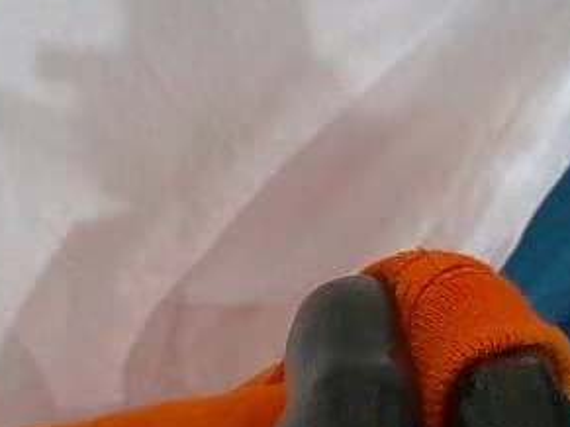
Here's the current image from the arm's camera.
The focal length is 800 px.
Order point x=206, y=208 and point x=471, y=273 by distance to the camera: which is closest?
Checking point x=206, y=208 against point x=471, y=273, the one with less depth is point x=471, y=273.

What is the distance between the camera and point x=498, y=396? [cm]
From the look of it, point x=498, y=396 is 6.7 cm from the camera.

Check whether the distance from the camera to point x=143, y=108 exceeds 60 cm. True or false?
False.

